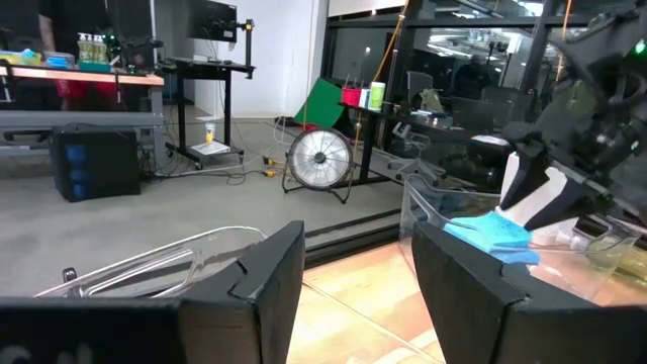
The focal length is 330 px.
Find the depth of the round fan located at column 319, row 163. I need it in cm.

roughly 241.6 cm

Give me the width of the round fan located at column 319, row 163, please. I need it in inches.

roughly 18.4 in

